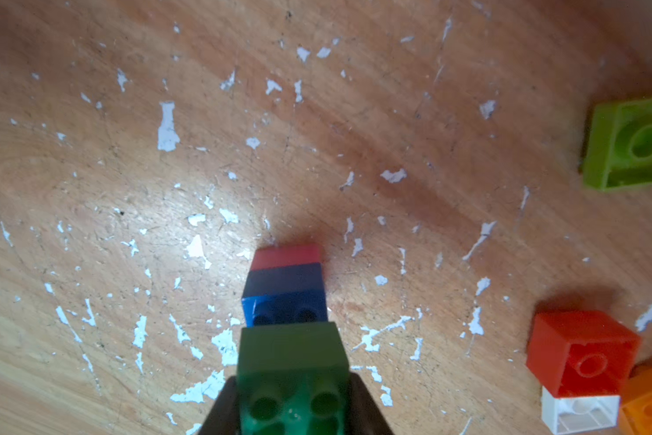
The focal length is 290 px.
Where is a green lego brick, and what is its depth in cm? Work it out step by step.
Position in the image: (292, 357)
Endpoints: (240, 397), (346, 390)
Size in the image = sqrt((346 - 240)^2 + (397 - 390)^2) = 106 px
Actual size ≈ 3.0 cm
Distance = focal length * actual size / size in the image = 290 * 3.0 / 106 = 8.2 cm
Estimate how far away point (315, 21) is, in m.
0.115
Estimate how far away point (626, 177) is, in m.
0.120
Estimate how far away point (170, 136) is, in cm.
13.0
